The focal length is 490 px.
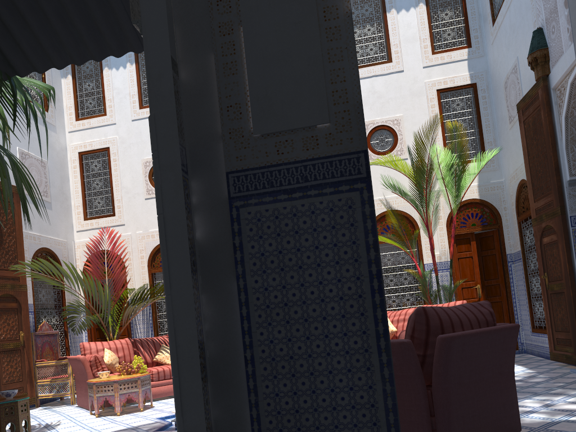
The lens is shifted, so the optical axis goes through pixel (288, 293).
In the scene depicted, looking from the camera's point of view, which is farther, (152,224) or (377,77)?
(152,224)

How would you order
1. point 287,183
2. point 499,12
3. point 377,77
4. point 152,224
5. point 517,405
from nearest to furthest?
point 287,183, point 517,405, point 499,12, point 377,77, point 152,224

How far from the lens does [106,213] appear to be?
9294 millimetres

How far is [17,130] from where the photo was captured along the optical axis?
5.94m

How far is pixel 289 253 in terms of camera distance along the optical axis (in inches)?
63.6

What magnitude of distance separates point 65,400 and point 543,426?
535 centimetres

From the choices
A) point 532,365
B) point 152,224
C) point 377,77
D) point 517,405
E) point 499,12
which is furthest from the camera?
point 152,224

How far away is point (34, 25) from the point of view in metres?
2.40

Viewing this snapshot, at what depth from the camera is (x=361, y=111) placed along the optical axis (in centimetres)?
159

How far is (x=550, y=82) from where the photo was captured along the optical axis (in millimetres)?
4183

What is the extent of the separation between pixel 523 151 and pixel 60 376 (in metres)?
5.42

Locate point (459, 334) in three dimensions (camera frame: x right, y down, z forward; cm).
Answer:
(73, 18, 210)

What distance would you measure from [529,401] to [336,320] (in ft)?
7.16

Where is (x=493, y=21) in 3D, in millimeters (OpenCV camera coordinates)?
(2347, -3107, 5624)

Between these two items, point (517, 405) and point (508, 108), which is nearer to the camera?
point (517, 405)

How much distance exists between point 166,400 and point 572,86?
4645 millimetres

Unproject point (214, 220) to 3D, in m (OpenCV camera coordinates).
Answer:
(-0.25, -0.25, 1.68)

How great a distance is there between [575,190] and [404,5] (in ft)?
11.7

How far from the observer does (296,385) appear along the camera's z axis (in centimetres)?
160

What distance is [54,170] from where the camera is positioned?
658 cm

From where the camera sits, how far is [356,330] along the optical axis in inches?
61.8

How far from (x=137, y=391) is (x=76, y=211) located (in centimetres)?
351
